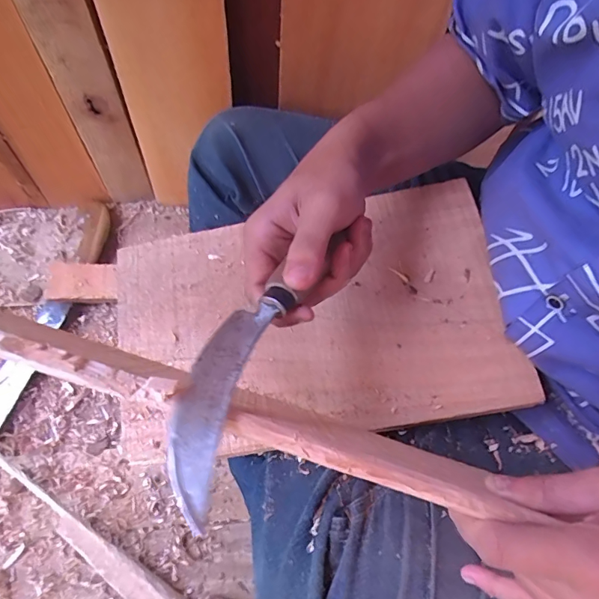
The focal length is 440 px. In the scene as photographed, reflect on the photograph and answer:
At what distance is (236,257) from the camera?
39.8 cm

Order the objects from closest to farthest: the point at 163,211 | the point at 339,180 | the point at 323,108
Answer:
the point at 339,180, the point at 323,108, the point at 163,211

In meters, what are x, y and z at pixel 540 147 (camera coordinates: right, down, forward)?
(0.194, -0.122, 0.360)

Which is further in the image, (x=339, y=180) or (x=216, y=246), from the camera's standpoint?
(x=216, y=246)

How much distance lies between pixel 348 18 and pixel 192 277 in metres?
0.287

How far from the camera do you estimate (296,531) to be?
301mm

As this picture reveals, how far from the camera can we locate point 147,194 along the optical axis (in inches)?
24.38

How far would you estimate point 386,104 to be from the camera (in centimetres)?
33.3

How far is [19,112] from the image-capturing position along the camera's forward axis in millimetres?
498

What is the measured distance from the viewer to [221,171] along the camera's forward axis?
0.423 m

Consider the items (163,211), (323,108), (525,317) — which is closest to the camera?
(525,317)

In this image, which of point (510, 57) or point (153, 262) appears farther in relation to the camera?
point (153, 262)

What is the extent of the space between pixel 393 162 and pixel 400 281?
9.9 cm

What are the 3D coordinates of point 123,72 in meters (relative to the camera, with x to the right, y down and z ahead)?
(-0.176, -0.227, 0.439)

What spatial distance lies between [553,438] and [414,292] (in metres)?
0.158

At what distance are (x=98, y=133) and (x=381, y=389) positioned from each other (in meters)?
0.435

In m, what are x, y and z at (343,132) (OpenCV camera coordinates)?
(0.029, -0.111, 0.295)

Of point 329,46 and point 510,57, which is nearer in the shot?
point 510,57

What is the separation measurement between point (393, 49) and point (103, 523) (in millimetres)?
574

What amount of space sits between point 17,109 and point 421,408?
53.2 centimetres

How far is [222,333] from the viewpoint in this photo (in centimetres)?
22.3

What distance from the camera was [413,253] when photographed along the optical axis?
37.8 centimetres

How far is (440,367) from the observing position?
34.4 centimetres
